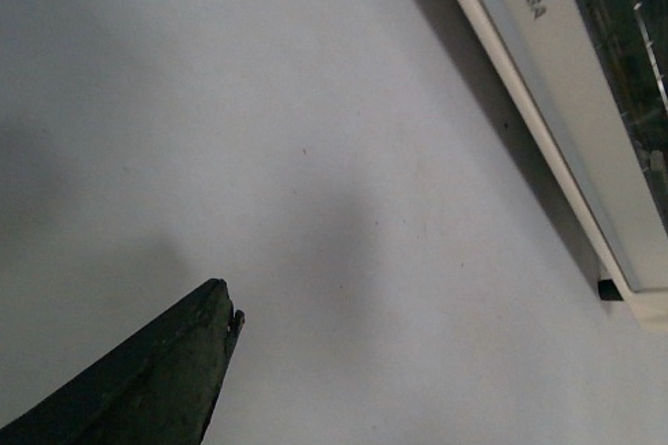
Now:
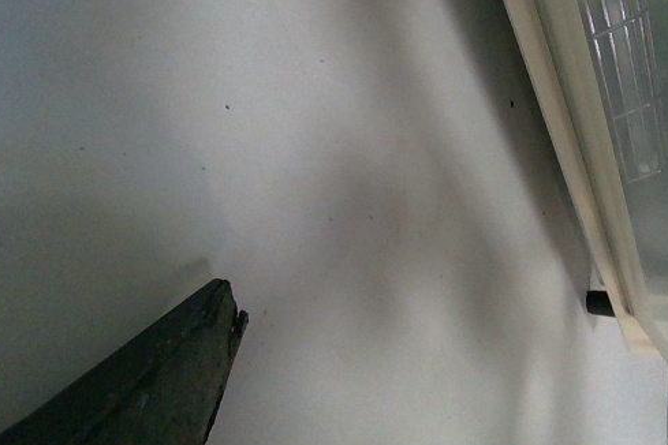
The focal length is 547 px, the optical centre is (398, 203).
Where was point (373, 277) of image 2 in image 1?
[404, 269]
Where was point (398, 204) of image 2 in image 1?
[418, 211]
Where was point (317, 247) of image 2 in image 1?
[361, 246]
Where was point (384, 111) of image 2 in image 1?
[400, 140]
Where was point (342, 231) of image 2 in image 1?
[377, 233]
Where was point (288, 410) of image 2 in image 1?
[352, 365]
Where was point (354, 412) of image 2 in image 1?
[400, 372]
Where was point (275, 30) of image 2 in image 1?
[316, 92]
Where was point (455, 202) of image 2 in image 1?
[465, 208]
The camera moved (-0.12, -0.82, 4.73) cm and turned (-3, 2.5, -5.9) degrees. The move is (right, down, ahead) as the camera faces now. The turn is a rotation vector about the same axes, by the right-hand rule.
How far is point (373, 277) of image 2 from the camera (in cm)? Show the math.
Match in image 1: (404, 269)
Lens distortion: small
With the camera's turn undone = (404, 269) rotated by (3, -2.5, 5.9) degrees = (375, 239)
Shift in y = 239 - 277 = -38 px
Pixels from centre = 239 - 203 = 36 px
Depth = (focal length · move down - pixels from centre · move ahead) / shift = (547 · (-0.82) - 36 · 4.73) / (-38) = (-448.54 - 170.28) / (-38) = -618.82 / (-38) = 16.3 cm
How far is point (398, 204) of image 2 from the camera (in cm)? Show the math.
Match in image 1: (418, 211)
Lens distortion: small
With the camera's turn undone = (418, 211) rotated by (3, -2.5, 5.9) degrees = (395, 183)
Shift in y = 183 - 204 = -21 px
Pixels from centre = 183 - 203 = -20 px
Depth = (focal length · move down - pixels from centre · move ahead) / shift = (547 · (-0.82) - (-20) · 4.73) / (-21) = (-448.54 - (-94.6)) / (-21) = -353.94 / (-21) = 16.9 cm
